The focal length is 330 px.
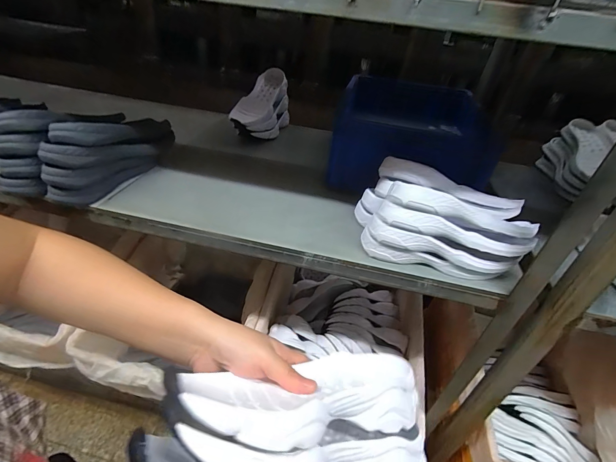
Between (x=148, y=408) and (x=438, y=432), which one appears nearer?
(x=438, y=432)

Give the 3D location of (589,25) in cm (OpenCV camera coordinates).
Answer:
(27.5, -20.1, 31.9)

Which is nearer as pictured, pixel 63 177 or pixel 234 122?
pixel 63 177

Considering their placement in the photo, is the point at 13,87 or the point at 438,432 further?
the point at 13,87

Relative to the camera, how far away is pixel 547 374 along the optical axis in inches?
47.29

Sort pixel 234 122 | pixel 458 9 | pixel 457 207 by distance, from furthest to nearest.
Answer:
pixel 234 122
pixel 457 207
pixel 458 9

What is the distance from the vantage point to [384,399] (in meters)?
0.30

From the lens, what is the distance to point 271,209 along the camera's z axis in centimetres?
67.6

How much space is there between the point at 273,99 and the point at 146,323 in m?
0.84

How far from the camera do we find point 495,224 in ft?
1.65

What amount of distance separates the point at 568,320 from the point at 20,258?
71.4cm

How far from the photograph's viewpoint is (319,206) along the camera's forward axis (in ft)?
2.33

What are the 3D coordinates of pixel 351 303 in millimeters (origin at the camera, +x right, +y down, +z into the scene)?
(146, 246, 1100)

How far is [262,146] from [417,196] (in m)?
0.56

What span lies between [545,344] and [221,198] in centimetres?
66.8

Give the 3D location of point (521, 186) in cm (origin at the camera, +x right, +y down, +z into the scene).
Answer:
(58.8, -12.1, 89.5)

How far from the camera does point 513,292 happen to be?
52.2 cm

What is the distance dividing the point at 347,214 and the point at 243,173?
0.31 metres

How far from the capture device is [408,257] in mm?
555

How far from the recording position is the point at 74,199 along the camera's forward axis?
61.4 cm

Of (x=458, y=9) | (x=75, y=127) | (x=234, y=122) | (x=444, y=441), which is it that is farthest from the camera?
(x=234, y=122)

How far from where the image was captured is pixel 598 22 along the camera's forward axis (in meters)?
0.32

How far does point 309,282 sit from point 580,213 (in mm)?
850
